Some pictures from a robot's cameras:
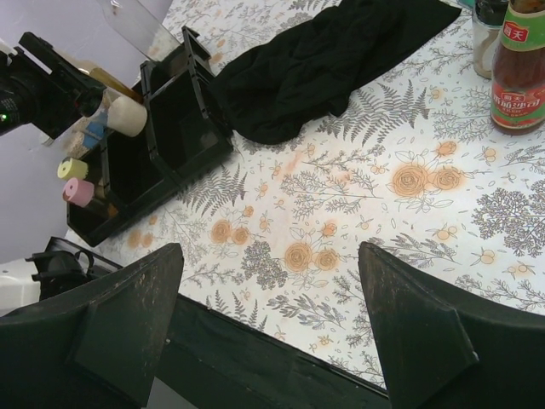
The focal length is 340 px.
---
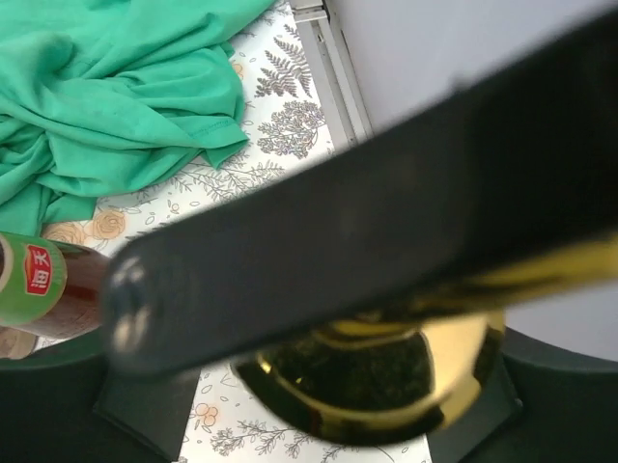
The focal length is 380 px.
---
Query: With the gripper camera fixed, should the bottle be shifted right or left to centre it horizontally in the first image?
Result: left
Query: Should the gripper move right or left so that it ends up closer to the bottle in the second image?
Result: left
